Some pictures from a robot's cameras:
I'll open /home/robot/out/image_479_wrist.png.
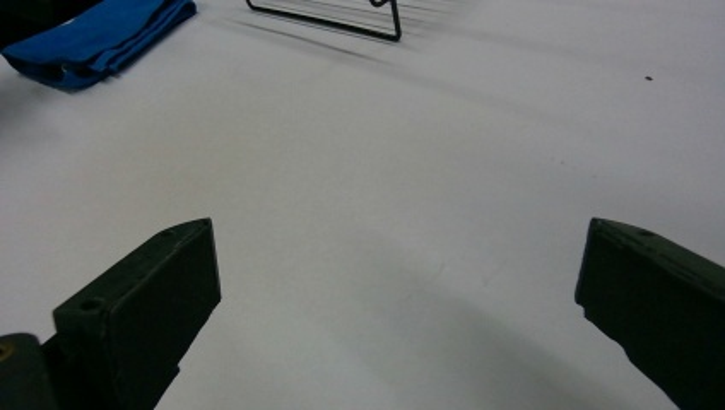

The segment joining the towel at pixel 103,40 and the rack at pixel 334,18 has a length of 24.5 cm.
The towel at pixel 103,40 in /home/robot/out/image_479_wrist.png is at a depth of 37.8 cm.
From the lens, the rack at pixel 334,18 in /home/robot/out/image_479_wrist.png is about 33.1 cm away.
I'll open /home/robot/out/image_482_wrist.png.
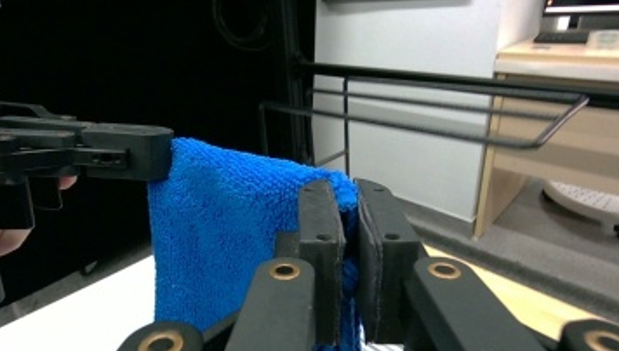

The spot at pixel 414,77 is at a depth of 116.1 cm.
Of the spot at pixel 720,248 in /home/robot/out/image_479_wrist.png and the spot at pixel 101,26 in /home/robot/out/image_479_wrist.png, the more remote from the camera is the spot at pixel 101,26 in /home/robot/out/image_479_wrist.png.
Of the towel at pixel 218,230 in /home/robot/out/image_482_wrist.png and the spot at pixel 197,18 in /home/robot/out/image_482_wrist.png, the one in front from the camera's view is the towel at pixel 218,230 in /home/robot/out/image_482_wrist.png.
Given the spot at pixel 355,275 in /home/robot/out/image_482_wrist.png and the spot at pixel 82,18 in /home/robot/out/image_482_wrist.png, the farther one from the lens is the spot at pixel 82,18 in /home/robot/out/image_482_wrist.png.
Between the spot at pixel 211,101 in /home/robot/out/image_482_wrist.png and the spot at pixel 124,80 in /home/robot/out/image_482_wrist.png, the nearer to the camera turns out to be the spot at pixel 124,80 in /home/robot/out/image_482_wrist.png.
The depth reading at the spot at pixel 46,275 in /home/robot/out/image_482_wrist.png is 135.0 cm.
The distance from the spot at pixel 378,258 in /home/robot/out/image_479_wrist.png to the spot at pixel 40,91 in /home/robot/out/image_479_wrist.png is 41.3 cm.
